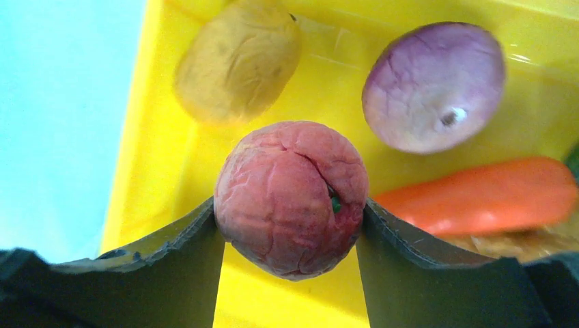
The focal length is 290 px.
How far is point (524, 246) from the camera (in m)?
0.186
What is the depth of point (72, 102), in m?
0.256
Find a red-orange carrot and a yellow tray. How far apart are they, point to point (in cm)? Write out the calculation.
Red-orange carrot: pixel (513, 195), depth ≈ 16.6 cm
Yellow tray: pixel (173, 150), depth ≈ 22.2 cm
Offset across the image ≈ 21.8 cm
Depth offset = 22.2 − 16.6 = 5.6 cm
Distance = √(offset across the image² + depth offset²) = √(21.8² + 5.6²) = 22.5 cm
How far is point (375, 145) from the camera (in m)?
0.211
